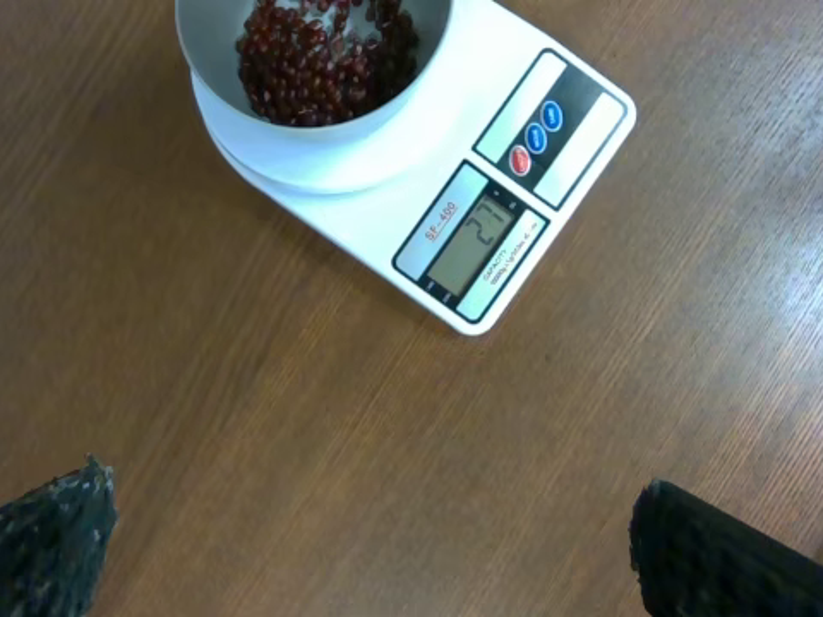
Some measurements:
find the forward offset of the scale located at (x=443, y=196) from the fingertips along the gripper's pointing direction
Answer in m. Just the number. -> 0.214
left or right of the jaws: the scale located at (x=443, y=196) -> right
